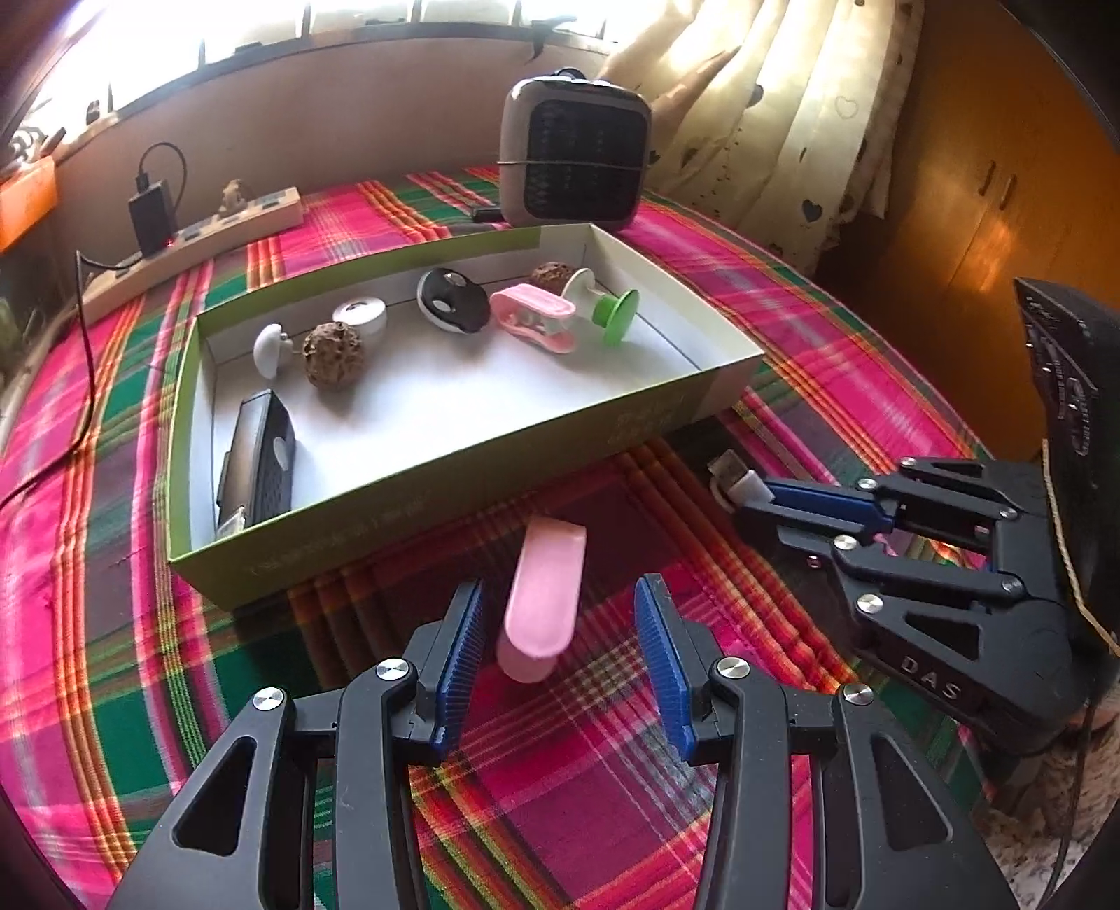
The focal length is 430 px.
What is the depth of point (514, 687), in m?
0.116
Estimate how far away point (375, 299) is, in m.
0.188
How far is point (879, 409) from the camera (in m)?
0.244
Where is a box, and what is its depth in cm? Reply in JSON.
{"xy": [449, 477], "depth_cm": 12.3}
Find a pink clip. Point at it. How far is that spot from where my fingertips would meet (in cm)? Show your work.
Where the fingertips would meet: pixel (559, 589), depth ~ 13.1 cm
Pink clip: pixel (543, 603), depth ~ 10.9 cm
Forward = object depth - fingertip depth = 10.9 - 13.1 = -2.2 cm
Right of the fingertips ~ -0.4 cm
Down from the fingertips ~ -0.2 cm
Total distance = sqrt(forward**2 + right**2 + down**2) = sqrt((-2.2)**2 + (-0.4)**2 + (-0.2)**2) = 2.2 cm
